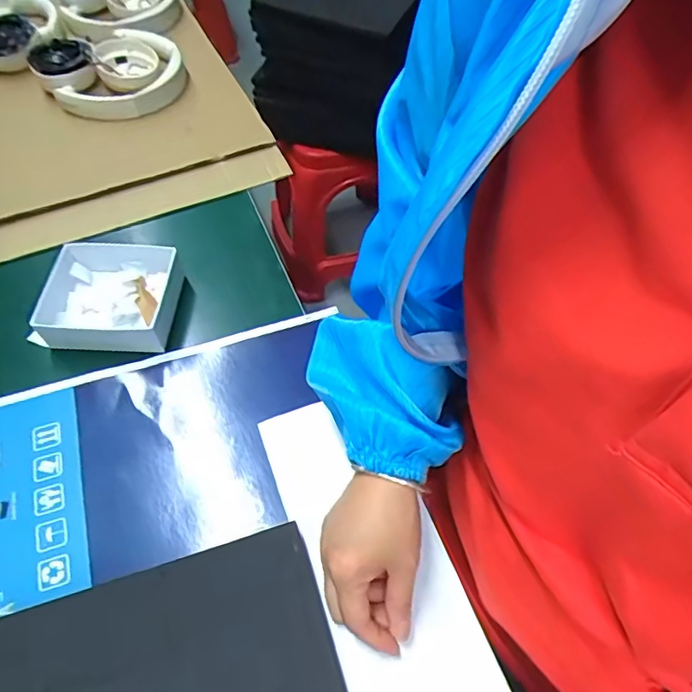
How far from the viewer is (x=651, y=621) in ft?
0.637

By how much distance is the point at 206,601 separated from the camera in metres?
0.344

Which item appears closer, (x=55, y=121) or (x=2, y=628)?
(x=2, y=628)

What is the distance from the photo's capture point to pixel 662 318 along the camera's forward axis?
162 mm

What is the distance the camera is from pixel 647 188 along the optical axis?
0.160 m

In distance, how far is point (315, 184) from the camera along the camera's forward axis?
44.23 inches

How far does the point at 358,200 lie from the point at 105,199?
41.87 inches

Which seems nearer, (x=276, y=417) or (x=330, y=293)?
(x=276, y=417)

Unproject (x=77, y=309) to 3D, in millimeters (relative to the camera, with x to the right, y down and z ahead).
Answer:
(-244, -33, 490)

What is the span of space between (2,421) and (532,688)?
0.467m

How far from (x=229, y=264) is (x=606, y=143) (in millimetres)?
410

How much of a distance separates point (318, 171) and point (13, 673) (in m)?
0.959

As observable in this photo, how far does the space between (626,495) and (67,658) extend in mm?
335

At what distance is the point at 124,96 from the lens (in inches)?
24.09

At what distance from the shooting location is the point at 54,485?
1.342 ft

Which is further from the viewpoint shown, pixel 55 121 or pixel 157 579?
pixel 55 121

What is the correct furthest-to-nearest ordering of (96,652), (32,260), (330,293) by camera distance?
1. (330,293)
2. (32,260)
3. (96,652)

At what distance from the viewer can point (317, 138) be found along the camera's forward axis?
1.082 metres

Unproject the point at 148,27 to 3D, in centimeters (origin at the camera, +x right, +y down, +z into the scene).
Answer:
(-25.5, -41.0, 69.7)

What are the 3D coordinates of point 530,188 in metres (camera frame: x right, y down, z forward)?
(0.061, -0.052, 0.180)

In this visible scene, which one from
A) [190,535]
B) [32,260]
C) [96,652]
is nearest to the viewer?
[96,652]

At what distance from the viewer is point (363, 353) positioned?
13.45 inches

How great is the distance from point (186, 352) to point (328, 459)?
15.5cm
